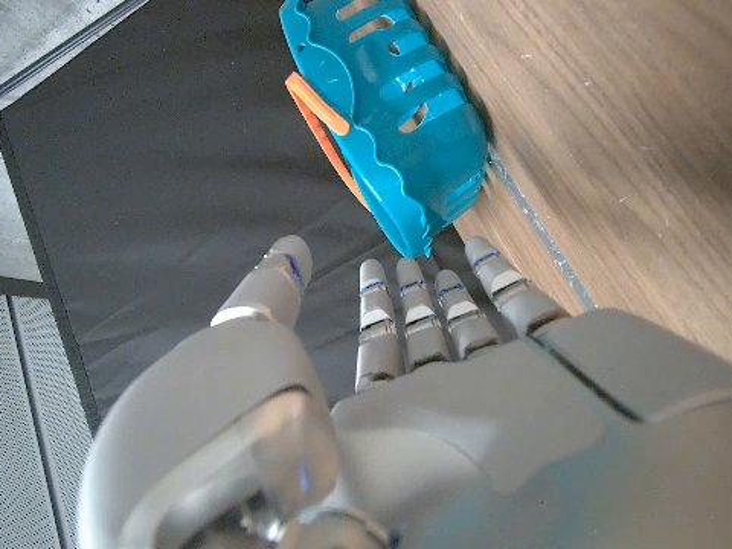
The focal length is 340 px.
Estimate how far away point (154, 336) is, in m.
0.690
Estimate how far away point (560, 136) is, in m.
0.182
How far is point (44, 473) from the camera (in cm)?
115.2
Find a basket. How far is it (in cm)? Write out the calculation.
Location: (392, 130)
Edges: (332, 144), (450, 67)
Apparent size = sqrt((450 - 332)^2 + (144 - 67)^2) = 141 px
Physical size ≈ 10.4 cm
Distance from the camera = focal length * physical size / apparent size = 340 * 10.4 / 141 = 25.1 cm
